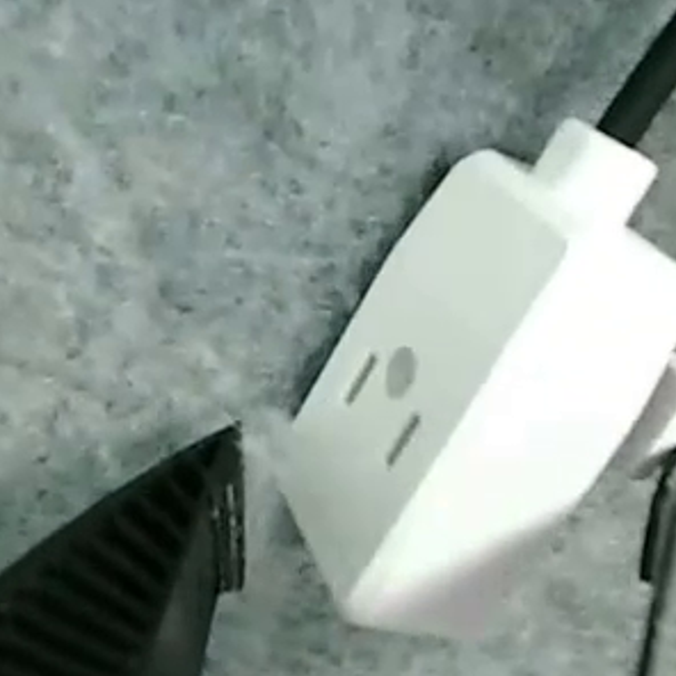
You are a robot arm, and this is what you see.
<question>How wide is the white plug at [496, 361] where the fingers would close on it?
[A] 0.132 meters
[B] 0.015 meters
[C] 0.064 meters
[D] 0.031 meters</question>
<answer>D</answer>
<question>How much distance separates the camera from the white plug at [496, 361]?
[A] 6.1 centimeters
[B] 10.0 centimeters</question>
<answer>B</answer>
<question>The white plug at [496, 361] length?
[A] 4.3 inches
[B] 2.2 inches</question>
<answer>B</answer>
